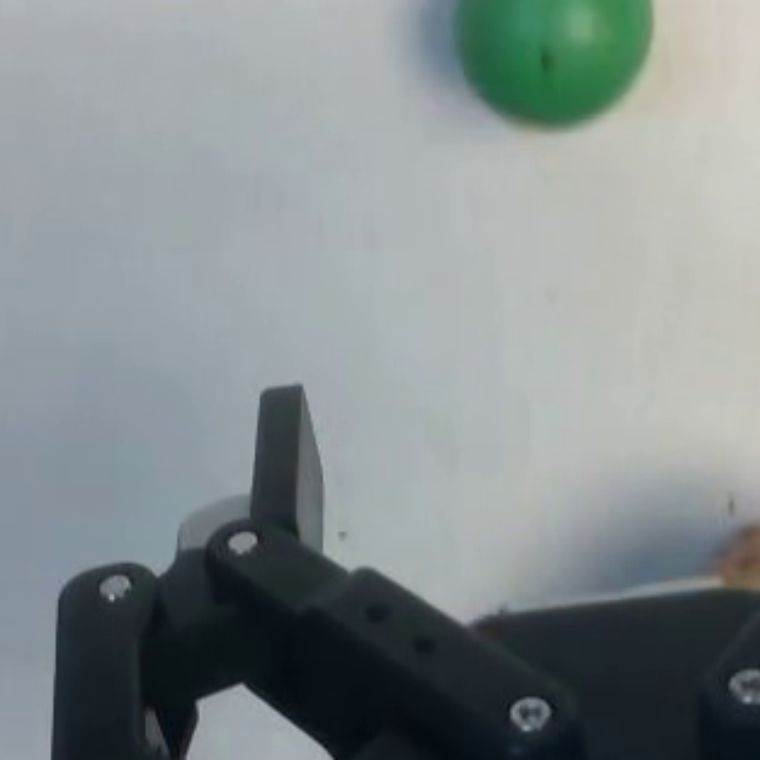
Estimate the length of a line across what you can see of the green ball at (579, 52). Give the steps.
True size ≈ 4.0 cm
Opposite edges: (460, 52), (647, 52)
Size in the image = 647 - 460 = 187 px
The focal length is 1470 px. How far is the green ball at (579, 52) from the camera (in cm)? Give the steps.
Depth = focal length × true size / size in the image = 1470 × 4.0 / 187 = 31.4 cm
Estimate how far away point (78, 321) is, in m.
0.398
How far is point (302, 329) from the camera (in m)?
0.397
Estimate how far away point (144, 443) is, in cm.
42.2
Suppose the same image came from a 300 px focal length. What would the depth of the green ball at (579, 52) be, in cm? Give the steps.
Depth = focal length × true size / size in the image = 300 × 4.0 / 187 = 6.4 cm
